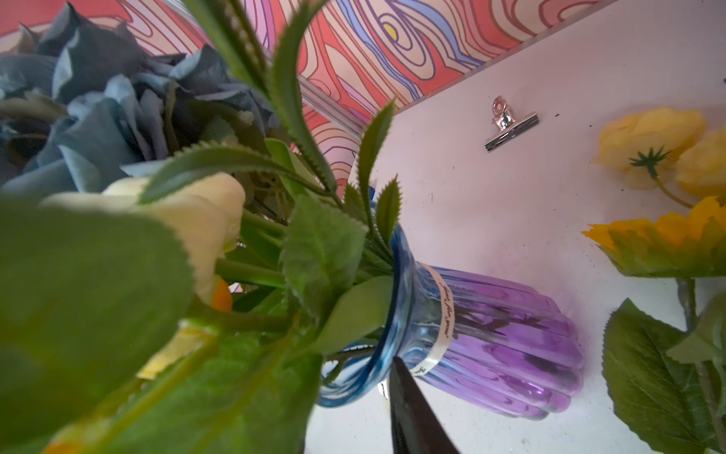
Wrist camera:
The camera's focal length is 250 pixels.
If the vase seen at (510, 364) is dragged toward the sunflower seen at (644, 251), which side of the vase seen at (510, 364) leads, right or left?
right
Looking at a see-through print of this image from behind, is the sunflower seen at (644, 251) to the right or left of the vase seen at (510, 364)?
left
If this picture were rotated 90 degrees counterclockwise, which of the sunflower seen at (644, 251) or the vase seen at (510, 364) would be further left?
the sunflower
